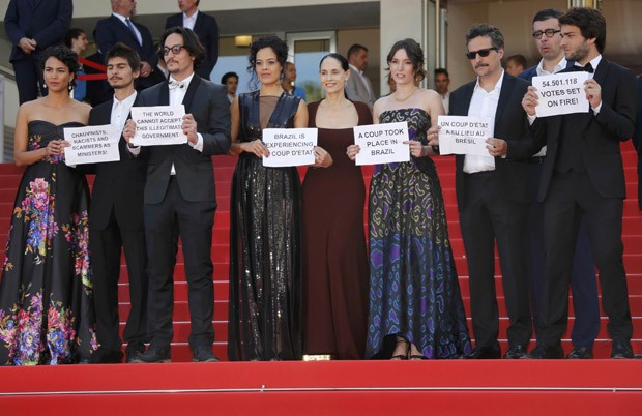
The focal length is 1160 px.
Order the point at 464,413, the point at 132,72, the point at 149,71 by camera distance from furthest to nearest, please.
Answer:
the point at 149,71 > the point at 132,72 > the point at 464,413

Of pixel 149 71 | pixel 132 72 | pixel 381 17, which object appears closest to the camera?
pixel 132 72

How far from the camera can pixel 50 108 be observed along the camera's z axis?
7.37 metres

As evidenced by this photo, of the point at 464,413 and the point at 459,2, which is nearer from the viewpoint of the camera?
the point at 464,413

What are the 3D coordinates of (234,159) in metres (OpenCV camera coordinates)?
(-0.85, -0.47, 11.33)

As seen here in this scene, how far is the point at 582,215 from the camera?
6652 mm

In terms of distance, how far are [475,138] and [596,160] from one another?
68 centimetres

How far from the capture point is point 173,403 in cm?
632

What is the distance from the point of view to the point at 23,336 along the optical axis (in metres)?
7.06

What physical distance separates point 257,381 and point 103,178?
1.70 m

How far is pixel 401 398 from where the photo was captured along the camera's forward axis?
6152 millimetres

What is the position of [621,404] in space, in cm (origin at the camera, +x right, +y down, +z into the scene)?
(152, 99, 587)

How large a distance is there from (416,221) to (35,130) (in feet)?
8.10

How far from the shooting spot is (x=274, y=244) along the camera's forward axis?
6.96 meters

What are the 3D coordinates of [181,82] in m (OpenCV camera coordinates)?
(-0.84, -0.76, 7.02)

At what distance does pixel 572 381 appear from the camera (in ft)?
19.8

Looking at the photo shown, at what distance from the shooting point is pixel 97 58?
11.7m

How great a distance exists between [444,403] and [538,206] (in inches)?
57.4

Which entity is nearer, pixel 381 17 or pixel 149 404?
pixel 149 404

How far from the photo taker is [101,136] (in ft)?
22.9

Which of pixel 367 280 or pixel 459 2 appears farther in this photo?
pixel 459 2

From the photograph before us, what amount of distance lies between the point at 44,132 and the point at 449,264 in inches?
105

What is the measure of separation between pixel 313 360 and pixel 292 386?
28 centimetres
